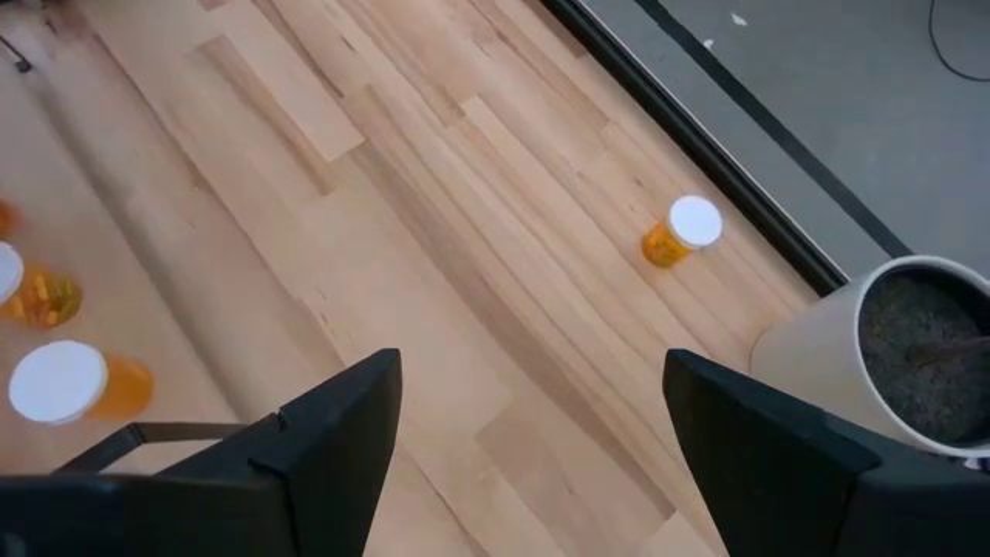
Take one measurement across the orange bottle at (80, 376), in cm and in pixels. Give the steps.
True size ≈ 4.2 cm
Edge pixels: (78, 343), (83, 417)
Apparent size = √((83 - 78)² + (417 - 343)²) = 74 px
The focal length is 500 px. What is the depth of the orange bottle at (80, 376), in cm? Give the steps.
Distance = focal length × true size / apparent size = 500 × 4.2 / 74 = 28.4 cm
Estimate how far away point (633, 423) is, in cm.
42.2
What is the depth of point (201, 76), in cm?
46.7
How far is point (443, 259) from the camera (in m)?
0.444
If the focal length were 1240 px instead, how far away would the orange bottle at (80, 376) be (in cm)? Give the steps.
Distance = focal length × true size / apparent size = 1240 × 4.2 / 74 = 70.4 cm
